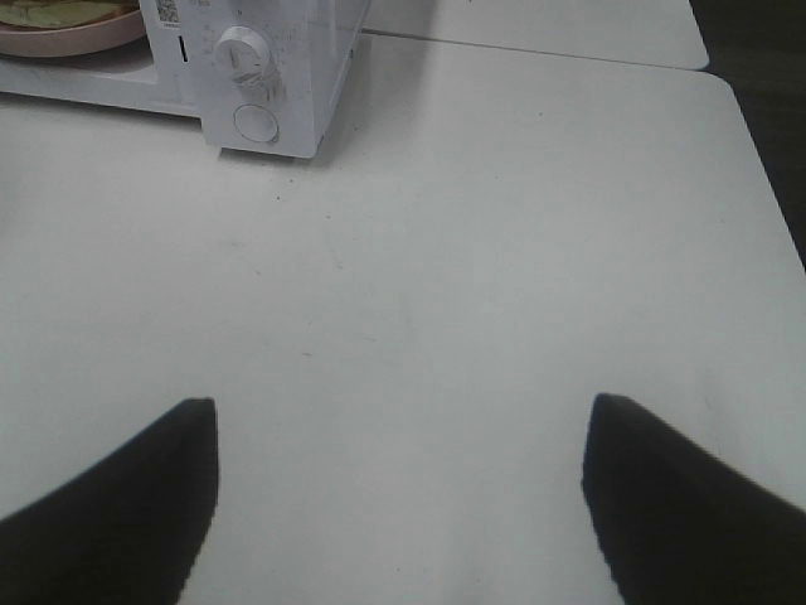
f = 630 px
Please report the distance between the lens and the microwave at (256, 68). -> About 45.1 centimetres.
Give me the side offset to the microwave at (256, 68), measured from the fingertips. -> 9.6 centimetres left.
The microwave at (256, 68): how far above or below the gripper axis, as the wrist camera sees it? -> 5.1 centimetres up.
